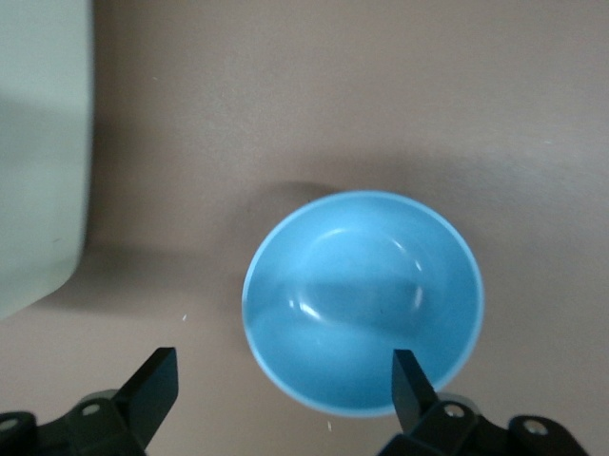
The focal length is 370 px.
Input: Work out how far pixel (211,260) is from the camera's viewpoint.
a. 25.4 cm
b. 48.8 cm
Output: a
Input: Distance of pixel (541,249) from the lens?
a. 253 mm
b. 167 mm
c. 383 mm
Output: a
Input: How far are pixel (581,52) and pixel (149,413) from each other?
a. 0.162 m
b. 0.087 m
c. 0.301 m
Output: c
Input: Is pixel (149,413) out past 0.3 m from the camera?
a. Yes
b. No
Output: b
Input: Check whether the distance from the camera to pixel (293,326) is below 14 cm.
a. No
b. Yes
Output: a
